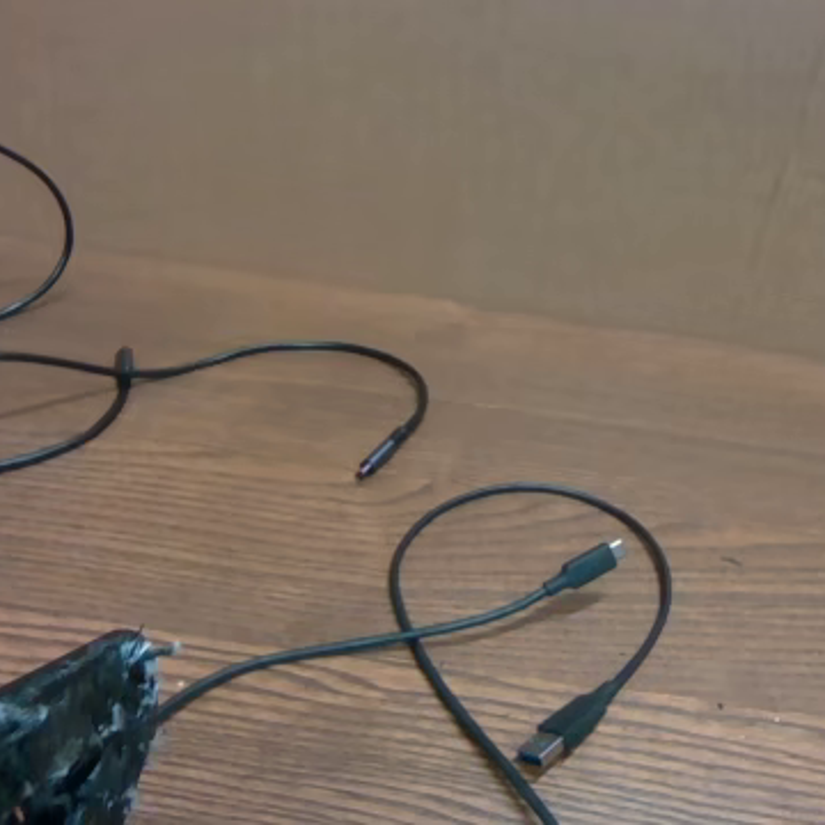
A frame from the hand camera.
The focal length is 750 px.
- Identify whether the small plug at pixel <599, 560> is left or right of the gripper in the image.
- right
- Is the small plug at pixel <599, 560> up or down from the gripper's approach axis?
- down
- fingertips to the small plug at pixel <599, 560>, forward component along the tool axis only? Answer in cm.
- roughly 20.8 cm
